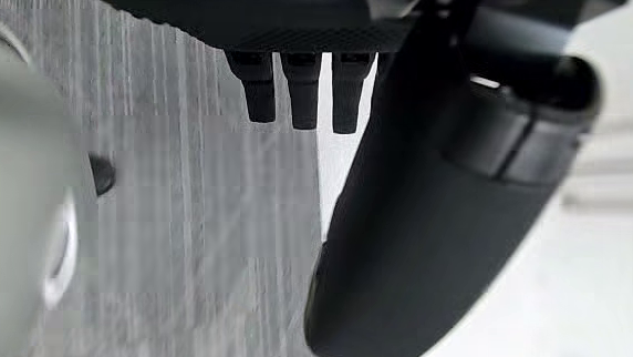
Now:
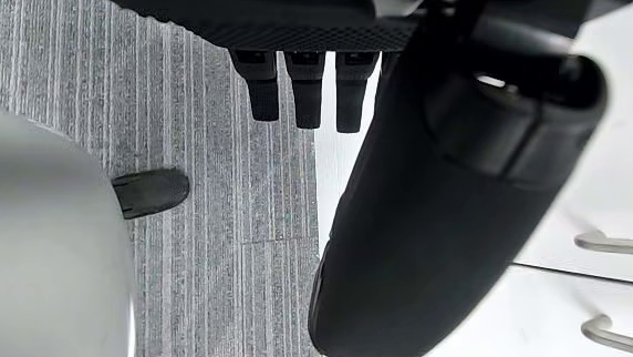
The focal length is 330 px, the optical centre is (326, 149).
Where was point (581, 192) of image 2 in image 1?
hidden
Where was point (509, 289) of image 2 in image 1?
hidden
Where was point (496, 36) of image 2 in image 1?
on the gripper
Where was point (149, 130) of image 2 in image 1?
[165, 85]
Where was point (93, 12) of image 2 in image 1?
out of view
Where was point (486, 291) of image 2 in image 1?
on the gripper
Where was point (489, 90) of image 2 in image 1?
on the gripper
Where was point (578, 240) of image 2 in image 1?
hidden
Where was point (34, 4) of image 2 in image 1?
out of view
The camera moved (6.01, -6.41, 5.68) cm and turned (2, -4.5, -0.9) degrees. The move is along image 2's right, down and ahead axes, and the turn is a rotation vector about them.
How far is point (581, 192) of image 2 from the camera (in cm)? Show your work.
In image 1: hidden, so can't triangulate
Depth by eye: about 24.8 cm
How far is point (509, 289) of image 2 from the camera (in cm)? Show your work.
In image 1: hidden, so can't triangulate
Depth by eye: about 29.8 cm
